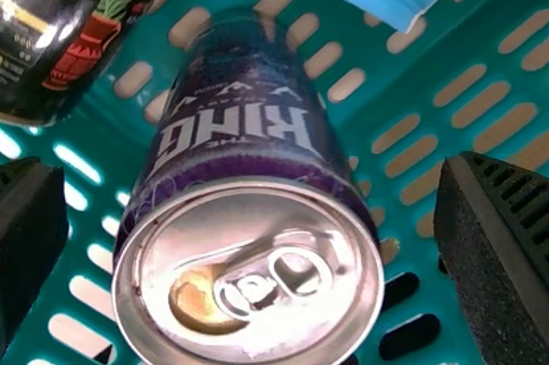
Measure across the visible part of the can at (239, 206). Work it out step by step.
Real size: about 5.1 cm
Edge pixels: (145, 170), (379, 260)
Size in pixels = sqrt((379 - 145)^2 + (260 - 170)^2) = 251 px
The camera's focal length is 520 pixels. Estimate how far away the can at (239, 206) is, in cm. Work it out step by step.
Distance from the camera = focal length * real size / size in pixels = 520 * 5.1 / 251 = 10.6 cm
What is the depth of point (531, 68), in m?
0.196
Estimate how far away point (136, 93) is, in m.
0.243
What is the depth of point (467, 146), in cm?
19.6
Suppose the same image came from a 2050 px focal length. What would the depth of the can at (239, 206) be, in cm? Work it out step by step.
Distance from the camera = focal length * real size / size in pixels = 2050 * 5.1 / 251 = 41.7 cm
